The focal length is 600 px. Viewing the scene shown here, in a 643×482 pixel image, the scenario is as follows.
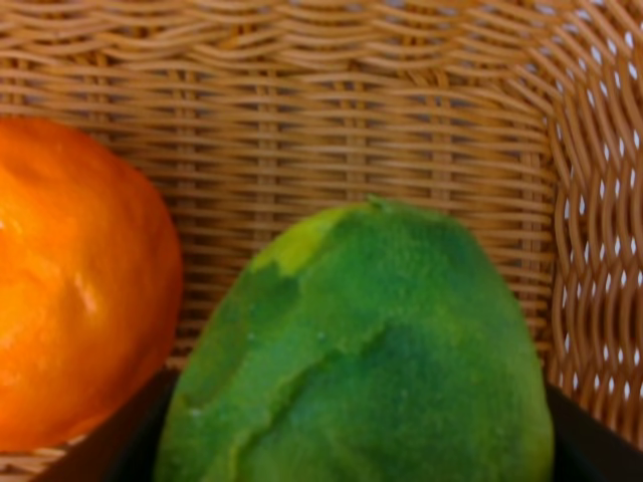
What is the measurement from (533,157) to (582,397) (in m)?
0.10

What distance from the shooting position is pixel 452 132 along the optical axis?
187 millimetres

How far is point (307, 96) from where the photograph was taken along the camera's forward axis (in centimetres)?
18.7

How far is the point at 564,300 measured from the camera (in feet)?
0.61

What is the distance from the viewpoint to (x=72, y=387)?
124 mm

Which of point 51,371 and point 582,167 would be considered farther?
point 582,167

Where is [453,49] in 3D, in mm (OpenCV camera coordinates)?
(41, -59, 184)

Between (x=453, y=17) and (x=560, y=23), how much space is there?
0.098ft

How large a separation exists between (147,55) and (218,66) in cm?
2.1

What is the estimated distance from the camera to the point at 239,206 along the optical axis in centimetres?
18.6

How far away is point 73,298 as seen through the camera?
12.3 cm

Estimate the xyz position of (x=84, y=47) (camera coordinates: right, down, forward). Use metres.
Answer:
(-0.069, -0.058, 0.181)

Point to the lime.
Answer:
[362,351]

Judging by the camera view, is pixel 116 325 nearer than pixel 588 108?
Yes

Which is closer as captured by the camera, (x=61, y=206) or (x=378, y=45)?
(x=61, y=206)

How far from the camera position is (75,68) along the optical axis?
18.3cm

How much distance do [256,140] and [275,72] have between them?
22 mm

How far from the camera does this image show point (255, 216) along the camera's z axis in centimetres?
18.6
